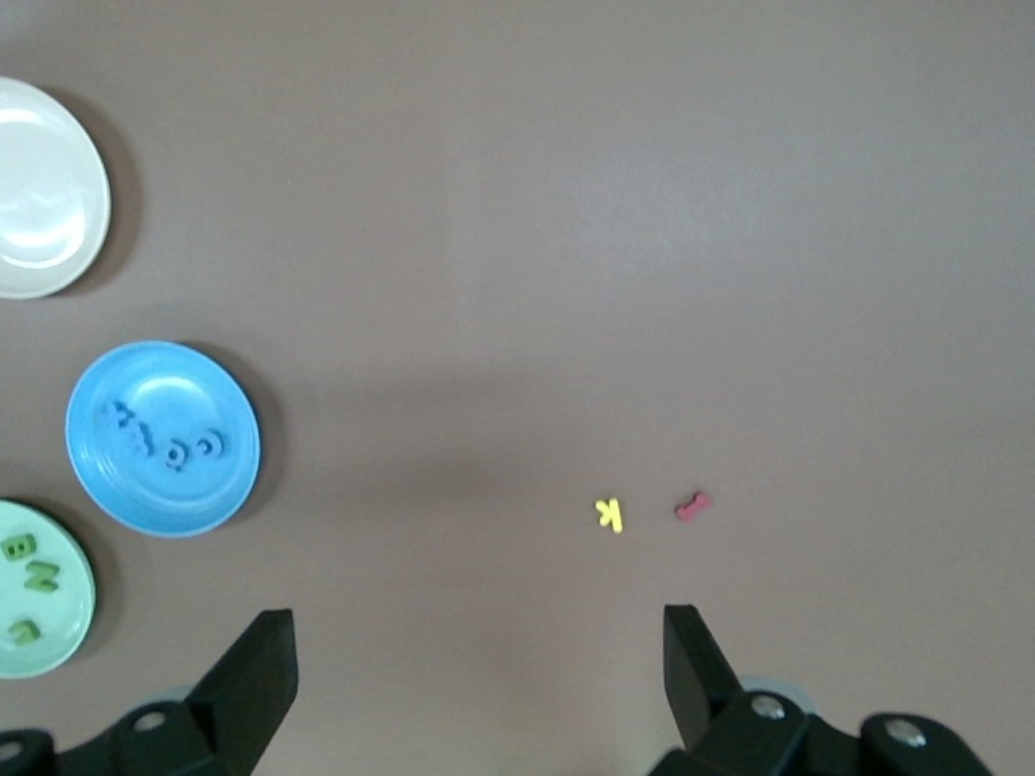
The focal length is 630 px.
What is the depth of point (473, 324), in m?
0.605
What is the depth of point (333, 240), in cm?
59.9
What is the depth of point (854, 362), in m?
0.591
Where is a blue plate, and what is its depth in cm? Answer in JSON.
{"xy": [164, 485], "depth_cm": 64.2}
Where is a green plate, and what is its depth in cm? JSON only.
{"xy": [67, 624], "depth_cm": 67.2}
